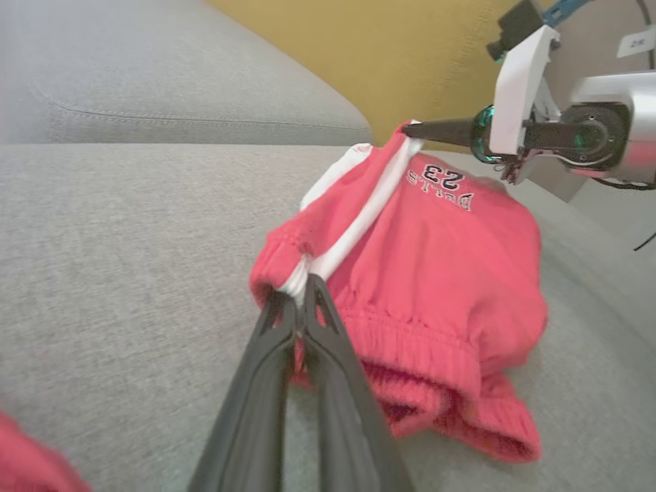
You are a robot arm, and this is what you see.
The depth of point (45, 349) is 109 mm.
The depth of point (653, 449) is 197 mm.
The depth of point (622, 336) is 279 mm.
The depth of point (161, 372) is 118 mm.
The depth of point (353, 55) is 709 mm.
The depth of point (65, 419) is 96 mm.
